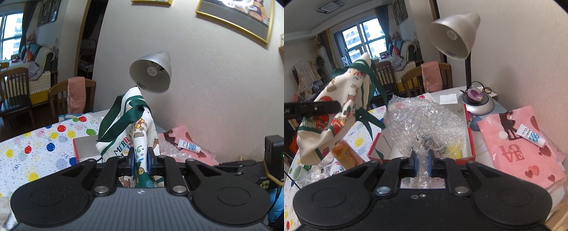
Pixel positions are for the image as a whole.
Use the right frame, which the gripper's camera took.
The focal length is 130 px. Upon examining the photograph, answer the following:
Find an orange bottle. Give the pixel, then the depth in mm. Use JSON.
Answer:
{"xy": [346, 156], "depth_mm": 326}

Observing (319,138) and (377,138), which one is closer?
(319,138)

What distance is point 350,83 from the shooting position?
164 millimetres

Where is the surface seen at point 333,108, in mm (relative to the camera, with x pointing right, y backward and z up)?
(-121, -147, 18)

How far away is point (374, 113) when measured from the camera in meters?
0.689

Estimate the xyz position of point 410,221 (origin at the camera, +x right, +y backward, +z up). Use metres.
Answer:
(-0.005, -0.038, -0.036)

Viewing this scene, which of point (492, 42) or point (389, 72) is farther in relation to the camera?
point (389, 72)

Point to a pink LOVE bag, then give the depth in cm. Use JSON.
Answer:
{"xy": [520, 147], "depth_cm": 34.1}

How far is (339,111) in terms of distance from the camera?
0.155m

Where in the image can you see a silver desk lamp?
(454, 34)

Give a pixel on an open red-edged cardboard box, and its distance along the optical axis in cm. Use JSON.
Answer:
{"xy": [471, 142], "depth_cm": 30.3}

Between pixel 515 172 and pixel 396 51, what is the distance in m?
3.314

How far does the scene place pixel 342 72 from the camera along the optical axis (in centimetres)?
16.5

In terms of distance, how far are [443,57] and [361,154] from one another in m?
2.044

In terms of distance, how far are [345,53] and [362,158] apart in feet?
16.291

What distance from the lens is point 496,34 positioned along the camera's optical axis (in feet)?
1.400

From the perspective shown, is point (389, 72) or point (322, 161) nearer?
point (322, 161)

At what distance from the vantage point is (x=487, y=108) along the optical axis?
51.0 centimetres

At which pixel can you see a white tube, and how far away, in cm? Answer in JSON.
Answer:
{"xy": [531, 135], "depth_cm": 34.5}

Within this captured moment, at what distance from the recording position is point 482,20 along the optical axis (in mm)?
453

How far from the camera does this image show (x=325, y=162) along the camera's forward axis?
0.444m

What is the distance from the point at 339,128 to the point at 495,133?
44.6 centimetres
